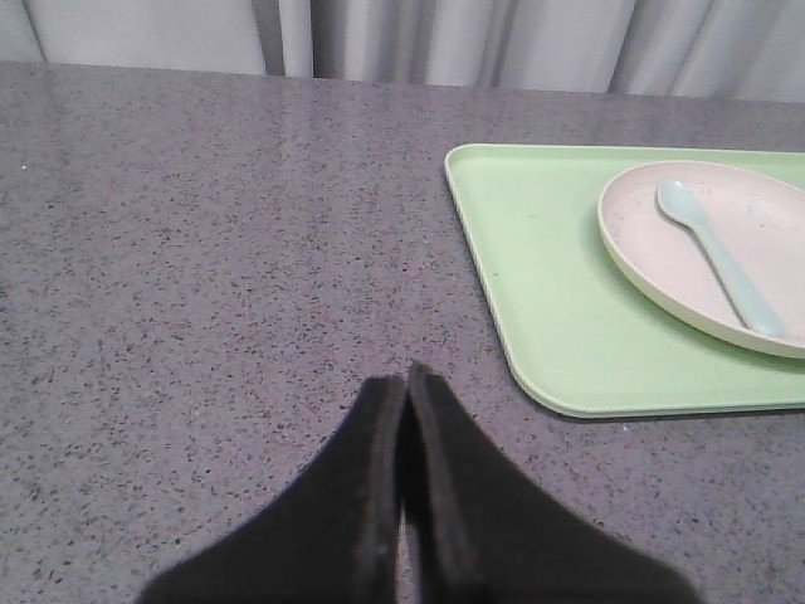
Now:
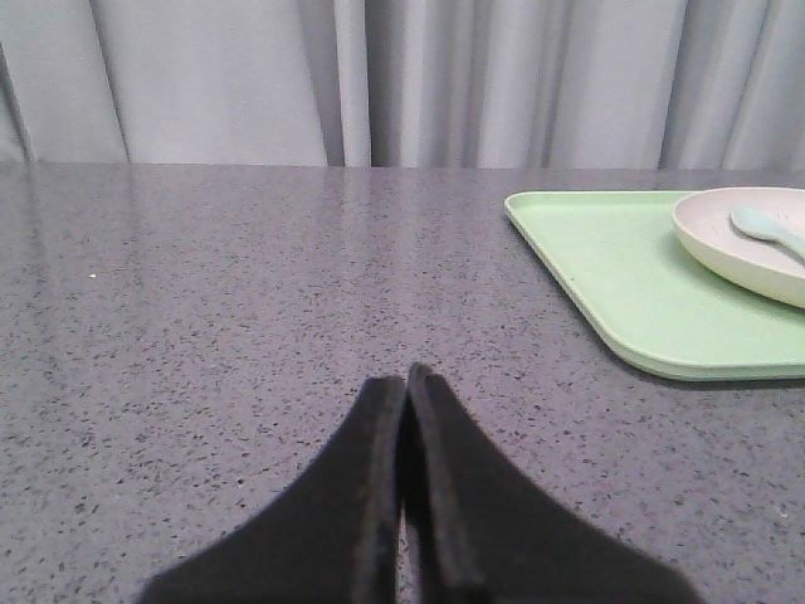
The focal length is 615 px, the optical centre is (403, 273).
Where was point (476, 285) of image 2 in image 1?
[405, 277]
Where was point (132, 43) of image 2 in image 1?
out of view
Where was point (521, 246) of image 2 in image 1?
[455, 218]
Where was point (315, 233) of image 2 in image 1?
[249, 191]
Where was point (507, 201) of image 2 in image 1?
[447, 157]
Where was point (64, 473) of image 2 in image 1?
[19, 531]
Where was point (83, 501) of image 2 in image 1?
[40, 564]
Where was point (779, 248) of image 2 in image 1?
[692, 236]
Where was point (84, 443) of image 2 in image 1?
[33, 494]
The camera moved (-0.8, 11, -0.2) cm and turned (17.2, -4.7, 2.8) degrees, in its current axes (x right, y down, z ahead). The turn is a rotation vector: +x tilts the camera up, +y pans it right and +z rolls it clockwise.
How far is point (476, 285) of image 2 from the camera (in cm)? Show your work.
Match in image 1: (405, 277)
Lens distortion: small
Corrected for the turn = (405, 277) rotated by (-17.2, 4.7, -2.8) degrees = (462, 467)
Shift in y = 467 - 285 = 182 px
Pixels from centre = 467 - 273 = 194 px
Depth = (focal length * move down - pixels from centre * move ahead) / shift = (615 * 11 - 194 * (-0.2)) / 182 = (6765 - (-38.8)) / 182 = 6803.8 / 182 = 37.4 cm
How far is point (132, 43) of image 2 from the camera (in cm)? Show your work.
Match in image 1: out of view, so can't triangulate
Depth ~ 57.1 cm
